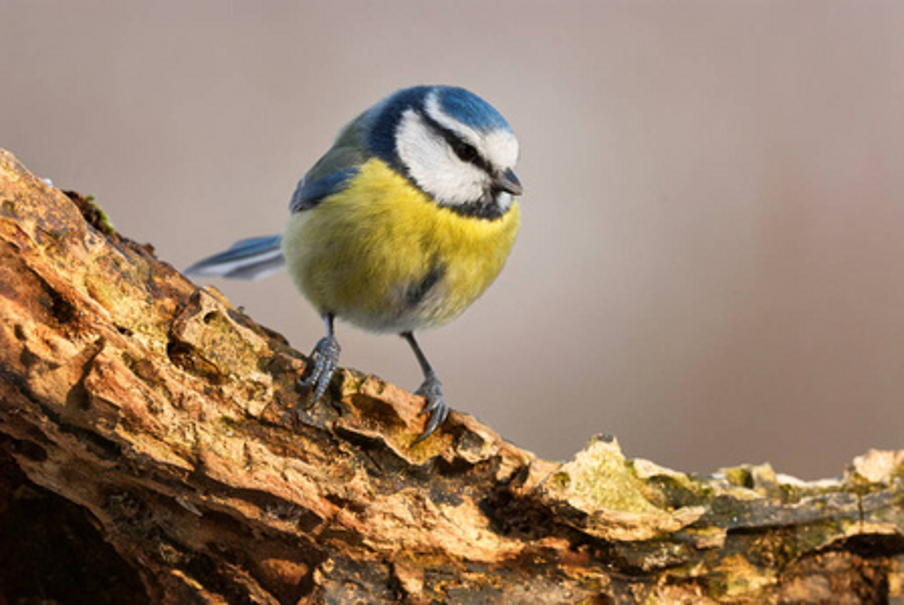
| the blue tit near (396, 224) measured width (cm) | 4.8 |
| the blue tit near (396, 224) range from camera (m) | 0.321 |
